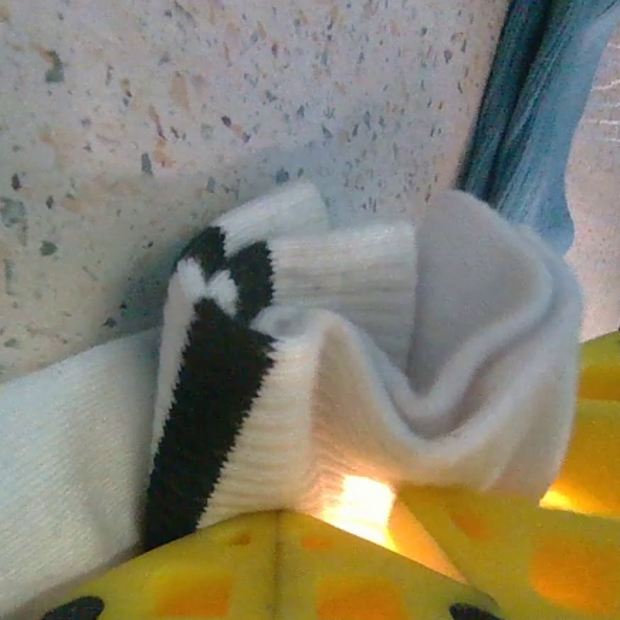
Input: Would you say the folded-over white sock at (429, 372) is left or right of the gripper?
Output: Should be right.
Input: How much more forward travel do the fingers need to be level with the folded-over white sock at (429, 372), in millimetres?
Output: 7 millimetres along the approach axis.
